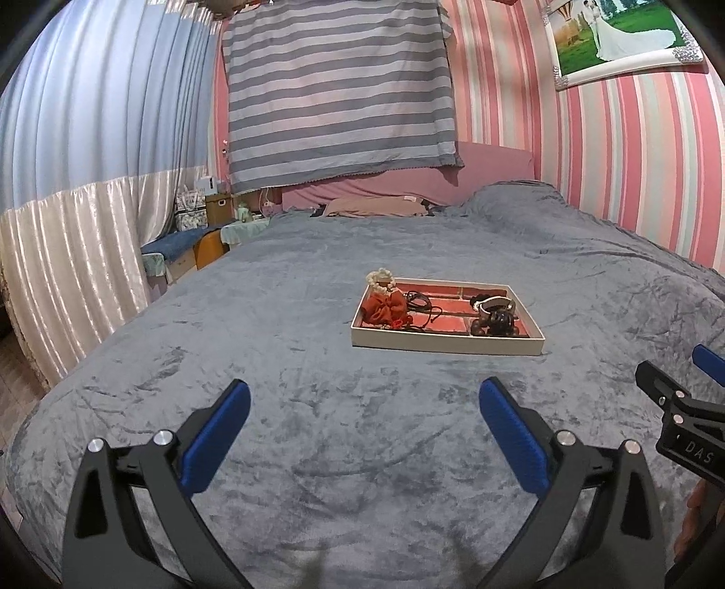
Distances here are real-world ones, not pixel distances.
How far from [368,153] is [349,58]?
0.795 m

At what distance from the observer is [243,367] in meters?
0.401

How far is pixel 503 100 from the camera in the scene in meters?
1.639

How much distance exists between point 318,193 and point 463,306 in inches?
65.73

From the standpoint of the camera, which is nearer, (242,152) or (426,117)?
(426,117)

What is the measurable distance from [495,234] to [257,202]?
176.8 cm

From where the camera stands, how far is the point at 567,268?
69.7 centimetres

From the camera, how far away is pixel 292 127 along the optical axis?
1.729m

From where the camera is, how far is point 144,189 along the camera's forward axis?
4.532 ft

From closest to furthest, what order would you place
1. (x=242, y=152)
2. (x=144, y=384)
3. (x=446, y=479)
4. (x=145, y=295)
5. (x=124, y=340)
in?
(x=446, y=479), (x=144, y=384), (x=124, y=340), (x=145, y=295), (x=242, y=152)

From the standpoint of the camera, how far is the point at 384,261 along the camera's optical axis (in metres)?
0.861

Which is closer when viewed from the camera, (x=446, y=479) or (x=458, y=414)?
(x=446, y=479)

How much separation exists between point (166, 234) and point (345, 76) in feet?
5.861

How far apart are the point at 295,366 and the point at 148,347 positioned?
0.327 metres

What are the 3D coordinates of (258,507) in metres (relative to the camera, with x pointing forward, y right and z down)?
(0.199, -0.100, 0.202)

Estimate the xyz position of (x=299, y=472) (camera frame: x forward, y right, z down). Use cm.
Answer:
(24.3, -6.6, 18.1)

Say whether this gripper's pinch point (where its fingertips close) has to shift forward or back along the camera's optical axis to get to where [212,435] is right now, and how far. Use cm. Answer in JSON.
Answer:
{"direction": "back", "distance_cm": 5.7}

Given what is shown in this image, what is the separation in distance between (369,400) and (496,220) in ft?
4.318

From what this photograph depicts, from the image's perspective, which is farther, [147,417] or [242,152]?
[242,152]

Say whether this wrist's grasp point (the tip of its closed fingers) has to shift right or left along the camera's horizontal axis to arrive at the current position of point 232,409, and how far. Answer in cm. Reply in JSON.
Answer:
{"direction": "left", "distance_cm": 4.9}

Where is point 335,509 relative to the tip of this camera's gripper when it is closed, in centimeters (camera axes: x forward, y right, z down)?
(7.4, -2.5, 16.3)

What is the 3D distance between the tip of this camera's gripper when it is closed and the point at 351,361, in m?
0.296

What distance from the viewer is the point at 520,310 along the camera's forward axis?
510 mm

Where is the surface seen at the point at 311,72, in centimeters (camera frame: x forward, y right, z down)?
(153.4, -37.8, -164.7)

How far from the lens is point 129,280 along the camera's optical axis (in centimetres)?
119.4

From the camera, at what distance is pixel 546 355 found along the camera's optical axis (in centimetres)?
39.9

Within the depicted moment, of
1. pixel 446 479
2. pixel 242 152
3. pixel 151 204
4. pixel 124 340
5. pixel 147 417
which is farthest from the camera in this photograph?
pixel 242 152
